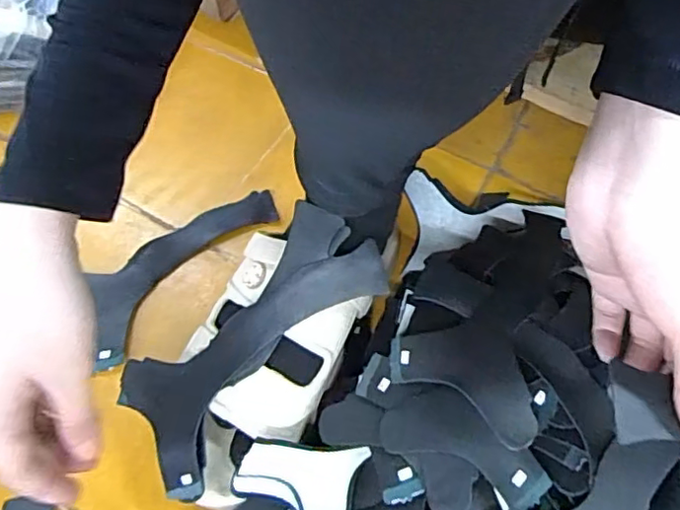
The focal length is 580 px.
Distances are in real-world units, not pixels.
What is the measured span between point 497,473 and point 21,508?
310mm

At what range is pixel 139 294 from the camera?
1.631 feet

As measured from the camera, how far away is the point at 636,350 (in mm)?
312

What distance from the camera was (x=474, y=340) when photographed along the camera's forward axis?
38.2 centimetres

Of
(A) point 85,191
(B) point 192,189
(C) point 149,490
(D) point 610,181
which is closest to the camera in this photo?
(D) point 610,181

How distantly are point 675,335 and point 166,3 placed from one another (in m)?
0.315

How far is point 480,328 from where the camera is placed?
15.17 inches

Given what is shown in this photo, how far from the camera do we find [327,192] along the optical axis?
1.045ft

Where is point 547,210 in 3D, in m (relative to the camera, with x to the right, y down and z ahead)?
(0.184, -0.041, 0.502)

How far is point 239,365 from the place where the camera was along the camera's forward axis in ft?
1.278

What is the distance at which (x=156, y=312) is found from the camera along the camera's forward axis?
49.7cm

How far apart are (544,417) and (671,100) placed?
210mm

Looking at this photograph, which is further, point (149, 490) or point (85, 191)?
point (149, 490)

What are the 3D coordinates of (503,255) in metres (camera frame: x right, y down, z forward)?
(0.123, -0.002, 0.430)

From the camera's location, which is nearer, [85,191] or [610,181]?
[610,181]

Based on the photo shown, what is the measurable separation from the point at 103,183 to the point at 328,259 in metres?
0.140

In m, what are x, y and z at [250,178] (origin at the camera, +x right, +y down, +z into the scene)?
(-0.083, -0.076, 0.553)

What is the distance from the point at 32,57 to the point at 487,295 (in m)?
0.441

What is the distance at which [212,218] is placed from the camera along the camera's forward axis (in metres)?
0.529

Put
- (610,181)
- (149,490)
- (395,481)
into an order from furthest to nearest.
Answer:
(149,490), (395,481), (610,181)

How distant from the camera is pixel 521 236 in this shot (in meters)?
0.444

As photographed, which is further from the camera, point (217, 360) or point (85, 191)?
point (217, 360)

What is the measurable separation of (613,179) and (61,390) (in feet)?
0.931
